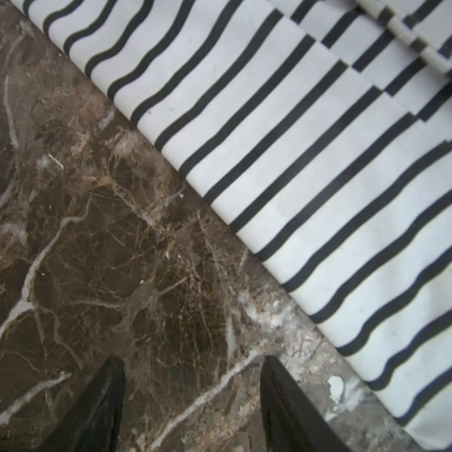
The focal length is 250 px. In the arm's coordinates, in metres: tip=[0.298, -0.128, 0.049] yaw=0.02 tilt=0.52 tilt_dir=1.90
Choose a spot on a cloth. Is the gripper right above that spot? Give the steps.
Cloth: pixel (364, 161)
Going straight down, the gripper lands at: (205, 328)
Gap right in the picture ~ 0.079 m
Gap up in the picture ~ 0.079 m
Picture right, in the arm's axes = (cos(yaw), sin(yaw)) = (cos(0.02), sin(0.02)) = (1.000, 0.020)
Picture up, in the arm's axes = (-sin(yaw), cos(yaw)) = (-0.020, 1.000)
Move = gap right * picture right + gap up * picture up = 0.079 * (1.000, 0.020) + 0.079 * (-0.020, 1.000) = (0.077, 0.081) m
New position = tip + move = (0.298, -0.128) + (0.077, 0.081) = (0.375, -0.047) m
Distance to move = sqrt(0.077**2 + 0.081**2) = 0.112 m
Lined up (within 0.02 m)? 0.112 >= 0.02, so no
